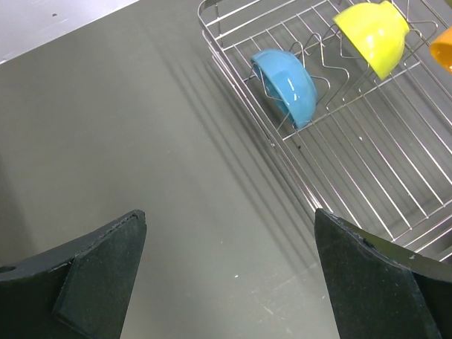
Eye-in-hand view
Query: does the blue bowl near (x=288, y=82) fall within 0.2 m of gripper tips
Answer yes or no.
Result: no
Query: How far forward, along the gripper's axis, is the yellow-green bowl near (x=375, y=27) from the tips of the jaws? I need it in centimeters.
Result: 29.6
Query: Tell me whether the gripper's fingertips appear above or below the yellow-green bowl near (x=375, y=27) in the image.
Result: below
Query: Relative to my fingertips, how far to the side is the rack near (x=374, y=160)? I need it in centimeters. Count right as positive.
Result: +21.8
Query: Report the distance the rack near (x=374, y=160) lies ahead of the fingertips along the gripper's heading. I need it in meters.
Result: 0.221
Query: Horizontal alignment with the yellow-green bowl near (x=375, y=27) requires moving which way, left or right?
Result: right
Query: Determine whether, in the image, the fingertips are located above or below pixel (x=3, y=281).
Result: above
